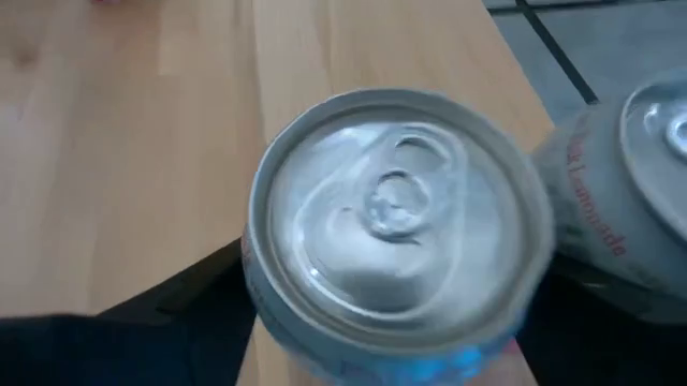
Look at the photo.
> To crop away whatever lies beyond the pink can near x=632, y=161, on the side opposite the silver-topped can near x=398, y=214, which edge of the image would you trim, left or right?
Right.
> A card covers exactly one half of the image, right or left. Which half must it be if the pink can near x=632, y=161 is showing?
Left.
